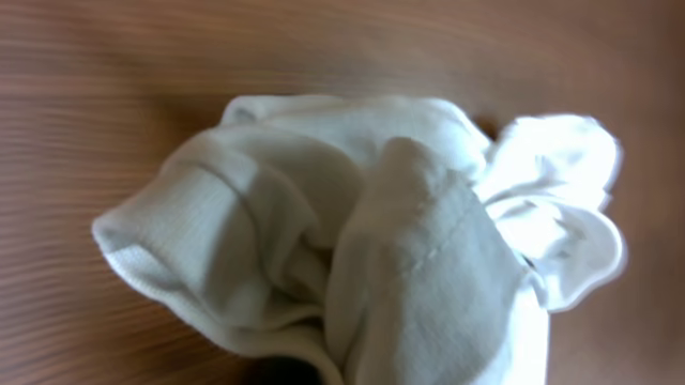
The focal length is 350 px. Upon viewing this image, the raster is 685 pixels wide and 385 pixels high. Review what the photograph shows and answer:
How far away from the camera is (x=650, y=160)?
317 millimetres

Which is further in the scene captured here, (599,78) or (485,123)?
(599,78)

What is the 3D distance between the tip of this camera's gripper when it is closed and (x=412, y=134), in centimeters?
6.2

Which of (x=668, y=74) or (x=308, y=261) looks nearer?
(x=308, y=261)

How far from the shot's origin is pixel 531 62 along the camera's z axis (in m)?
0.18

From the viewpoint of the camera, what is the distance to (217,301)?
7.9 cm

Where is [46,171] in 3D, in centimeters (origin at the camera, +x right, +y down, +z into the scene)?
(-6.6, -0.5, 7.7)

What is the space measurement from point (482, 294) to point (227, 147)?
62 millimetres

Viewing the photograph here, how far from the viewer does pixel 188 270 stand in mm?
72

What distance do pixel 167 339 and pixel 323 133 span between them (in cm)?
7.2

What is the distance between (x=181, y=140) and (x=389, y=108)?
61mm

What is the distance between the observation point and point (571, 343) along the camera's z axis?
0.871 ft

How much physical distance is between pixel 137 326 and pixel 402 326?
72 mm

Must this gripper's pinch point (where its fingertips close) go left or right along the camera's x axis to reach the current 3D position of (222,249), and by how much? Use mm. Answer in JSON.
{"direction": "left", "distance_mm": 26}

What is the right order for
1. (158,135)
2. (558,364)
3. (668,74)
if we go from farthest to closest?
(668,74) > (558,364) > (158,135)

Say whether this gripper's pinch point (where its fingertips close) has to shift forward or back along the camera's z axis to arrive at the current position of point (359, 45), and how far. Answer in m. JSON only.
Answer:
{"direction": "forward", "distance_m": 0.024}

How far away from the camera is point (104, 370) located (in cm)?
8.8

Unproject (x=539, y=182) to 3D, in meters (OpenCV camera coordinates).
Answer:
(0.093, -0.005, 0.162)

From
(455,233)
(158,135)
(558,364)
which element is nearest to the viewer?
(455,233)

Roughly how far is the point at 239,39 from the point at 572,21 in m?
0.20

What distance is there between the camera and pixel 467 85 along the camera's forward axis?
0.507 feet

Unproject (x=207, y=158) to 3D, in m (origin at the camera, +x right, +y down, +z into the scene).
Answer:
(-0.030, -0.008, 0.076)

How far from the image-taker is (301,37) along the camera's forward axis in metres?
0.11

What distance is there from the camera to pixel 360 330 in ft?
0.24

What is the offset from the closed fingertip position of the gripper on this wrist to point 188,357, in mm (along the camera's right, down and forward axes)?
(-44, 14, 5)

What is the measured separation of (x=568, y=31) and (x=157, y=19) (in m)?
0.22

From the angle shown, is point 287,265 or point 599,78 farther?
point 599,78
